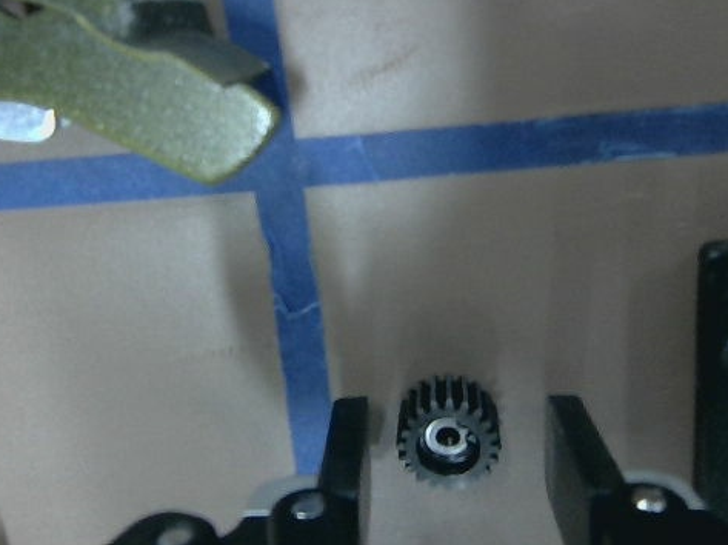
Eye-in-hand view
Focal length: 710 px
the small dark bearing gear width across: 0.021 metres
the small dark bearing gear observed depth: 0.152 metres
